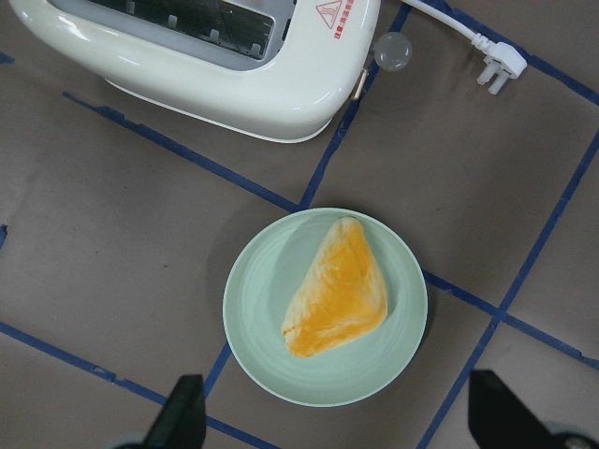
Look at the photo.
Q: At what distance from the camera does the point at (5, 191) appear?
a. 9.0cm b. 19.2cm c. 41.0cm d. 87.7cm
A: c
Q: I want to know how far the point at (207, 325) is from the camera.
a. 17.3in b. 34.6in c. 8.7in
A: a
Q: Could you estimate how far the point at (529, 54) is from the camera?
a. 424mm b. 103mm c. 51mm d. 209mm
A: a
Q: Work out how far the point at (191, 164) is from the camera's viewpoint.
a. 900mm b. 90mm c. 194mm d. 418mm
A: d
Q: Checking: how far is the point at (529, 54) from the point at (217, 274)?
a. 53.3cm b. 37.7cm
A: b
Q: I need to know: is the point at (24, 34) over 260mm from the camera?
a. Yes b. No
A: a
